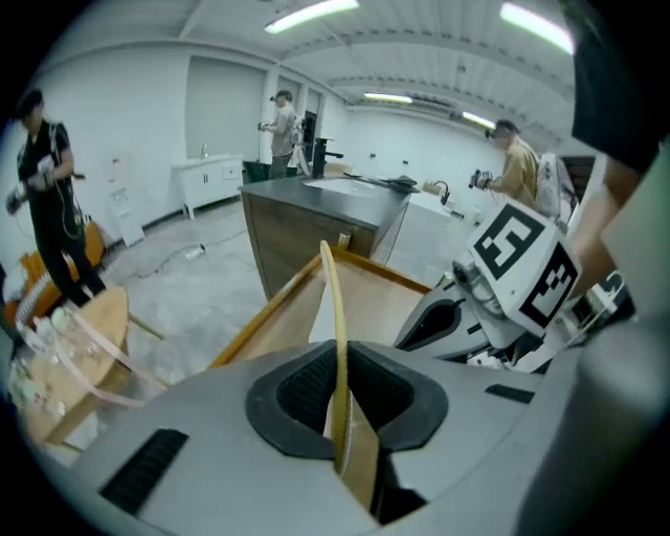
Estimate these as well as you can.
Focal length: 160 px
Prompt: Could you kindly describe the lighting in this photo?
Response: Bright overhead strip lights

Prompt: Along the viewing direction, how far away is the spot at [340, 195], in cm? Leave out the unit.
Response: 43.9

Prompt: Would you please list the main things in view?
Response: There are several people, a wood-sided island with a dark top, a white cabinet, a small wooden table, a cube with black-and-white markers, and gripper parts in the foreground.

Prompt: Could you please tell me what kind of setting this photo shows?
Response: A large indoor room with white walls

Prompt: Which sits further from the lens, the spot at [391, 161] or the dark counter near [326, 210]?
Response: spot at [391, 161]

